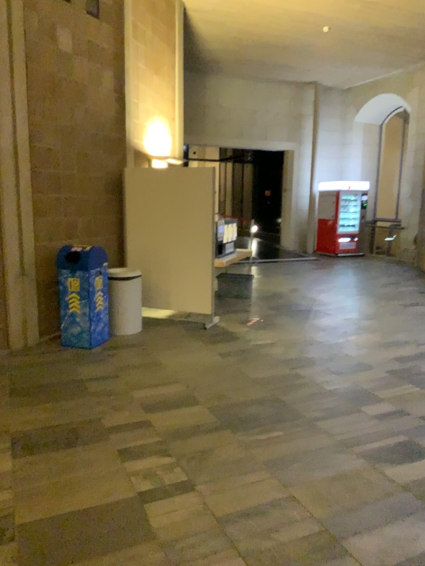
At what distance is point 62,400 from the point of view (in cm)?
362

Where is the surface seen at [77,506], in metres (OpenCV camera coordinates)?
(-0.68, 1.16, 2.39)

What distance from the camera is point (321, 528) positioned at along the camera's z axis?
224 cm

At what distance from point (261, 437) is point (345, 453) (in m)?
0.53

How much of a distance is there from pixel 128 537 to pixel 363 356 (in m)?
3.12

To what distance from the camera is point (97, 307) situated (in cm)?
489

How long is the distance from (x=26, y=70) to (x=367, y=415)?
14.2 feet

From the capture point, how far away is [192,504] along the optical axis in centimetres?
243

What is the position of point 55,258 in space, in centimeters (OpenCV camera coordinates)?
(-165, -19, 500)

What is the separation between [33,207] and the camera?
4.82 m

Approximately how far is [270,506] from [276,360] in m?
2.20

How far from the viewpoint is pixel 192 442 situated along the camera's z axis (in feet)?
9.93

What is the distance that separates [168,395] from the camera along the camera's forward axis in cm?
374

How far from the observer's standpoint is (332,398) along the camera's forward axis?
12.3 feet

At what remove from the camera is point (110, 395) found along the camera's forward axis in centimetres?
373

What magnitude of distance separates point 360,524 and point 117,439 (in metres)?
1.53

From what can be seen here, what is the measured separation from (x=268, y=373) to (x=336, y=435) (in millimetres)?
1153

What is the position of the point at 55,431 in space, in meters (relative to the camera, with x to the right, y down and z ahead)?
(-1.03, 1.02, 3.13)
